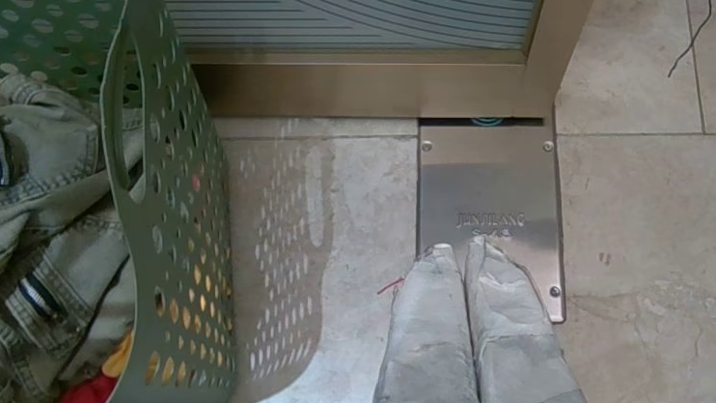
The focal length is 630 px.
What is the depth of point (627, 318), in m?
0.663
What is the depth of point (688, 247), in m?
0.676
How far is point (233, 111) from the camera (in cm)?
69.2
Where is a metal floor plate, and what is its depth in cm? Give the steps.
Position in the image: (490, 180)
Opposite edges: (415, 222), (560, 218)
Apparent size = √((560 − 415)² + (222 − 218)²) = 145 px
True size ≈ 15.5 cm
Depth = focal length × true size / apparent size = 630 × 15.5 / 145 = 67.3 cm
